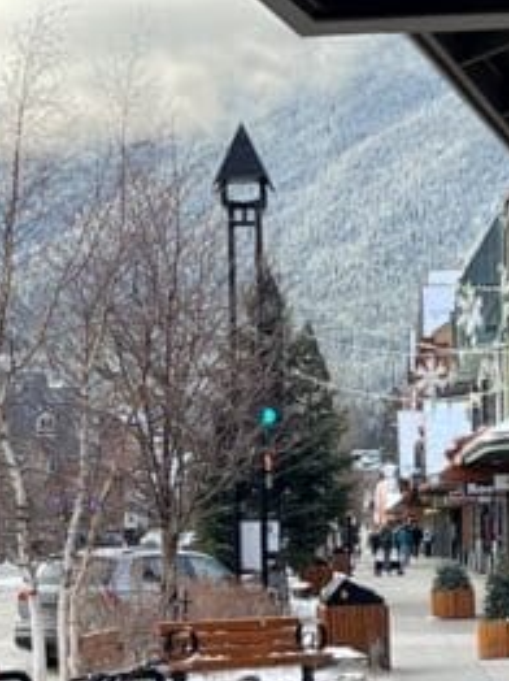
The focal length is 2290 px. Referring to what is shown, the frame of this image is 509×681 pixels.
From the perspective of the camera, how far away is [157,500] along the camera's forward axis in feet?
83.0

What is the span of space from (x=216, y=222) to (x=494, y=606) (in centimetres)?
609

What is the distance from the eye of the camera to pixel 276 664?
74.4ft

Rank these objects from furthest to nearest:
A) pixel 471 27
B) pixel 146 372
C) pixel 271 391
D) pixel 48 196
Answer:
pixel 271 391 > pixel 146 372 > pixel 48 196 > pixel 471 27

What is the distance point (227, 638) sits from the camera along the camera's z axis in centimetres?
2258

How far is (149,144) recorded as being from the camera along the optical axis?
82.6 feet

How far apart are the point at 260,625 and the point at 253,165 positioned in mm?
8581

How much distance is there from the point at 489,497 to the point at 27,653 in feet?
156

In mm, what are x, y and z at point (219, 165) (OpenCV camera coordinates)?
(-467, -2342, 30715)

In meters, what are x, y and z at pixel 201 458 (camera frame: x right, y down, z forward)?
(-0.61, 1.35, 26.20)

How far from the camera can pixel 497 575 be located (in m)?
30.2

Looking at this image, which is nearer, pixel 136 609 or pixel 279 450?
pixel 136 609

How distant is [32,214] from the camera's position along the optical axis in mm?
20322

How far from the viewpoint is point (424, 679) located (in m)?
24.6

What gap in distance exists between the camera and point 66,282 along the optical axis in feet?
67.5

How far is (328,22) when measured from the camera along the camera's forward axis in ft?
22.3

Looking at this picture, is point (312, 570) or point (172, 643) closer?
point (172, 643)

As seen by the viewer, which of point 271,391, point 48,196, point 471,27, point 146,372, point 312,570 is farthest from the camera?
point 312,570

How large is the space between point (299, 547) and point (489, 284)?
3036 centimetres

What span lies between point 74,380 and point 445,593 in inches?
813

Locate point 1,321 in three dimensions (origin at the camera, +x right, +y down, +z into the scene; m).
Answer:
(-2.08, -0.16, 18.96)

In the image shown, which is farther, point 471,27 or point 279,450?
point 279,450

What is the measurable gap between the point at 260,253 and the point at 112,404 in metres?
5.16
